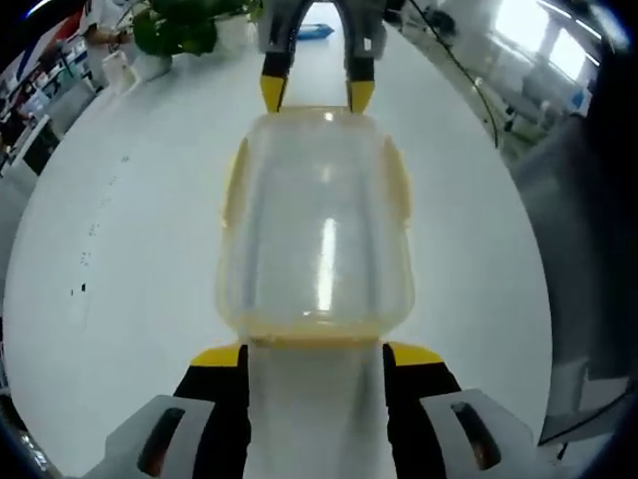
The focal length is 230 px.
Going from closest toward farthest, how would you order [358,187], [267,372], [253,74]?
1. [267,372]
2. [358,187]
3. [253,74]

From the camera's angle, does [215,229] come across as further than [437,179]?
No

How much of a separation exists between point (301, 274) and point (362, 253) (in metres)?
0.055

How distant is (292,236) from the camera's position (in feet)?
0.668

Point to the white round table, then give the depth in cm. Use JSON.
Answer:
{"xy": [123, 259], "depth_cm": 18.8}

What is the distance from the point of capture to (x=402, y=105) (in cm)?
30.2

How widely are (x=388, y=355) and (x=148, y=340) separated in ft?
0.672

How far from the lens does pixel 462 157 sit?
0.258 m

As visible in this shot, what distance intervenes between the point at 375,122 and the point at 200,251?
26.3cm

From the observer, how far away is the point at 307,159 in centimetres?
24.1

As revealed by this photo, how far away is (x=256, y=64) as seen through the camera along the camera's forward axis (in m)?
0.366

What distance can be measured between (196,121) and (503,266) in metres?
0.446

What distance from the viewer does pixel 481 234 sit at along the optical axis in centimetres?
20.9

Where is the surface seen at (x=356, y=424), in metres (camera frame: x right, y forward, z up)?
(0.030, 0.137, -0.146)

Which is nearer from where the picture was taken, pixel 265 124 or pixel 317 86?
pixel 265 124

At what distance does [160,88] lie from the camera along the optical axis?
0.356 meters

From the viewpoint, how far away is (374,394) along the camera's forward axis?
149 mm

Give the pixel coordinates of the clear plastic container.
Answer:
(314, 220)

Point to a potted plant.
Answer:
(183, 19)

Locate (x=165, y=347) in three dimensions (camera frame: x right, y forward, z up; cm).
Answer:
(-13.6, 15.6, -9.7)
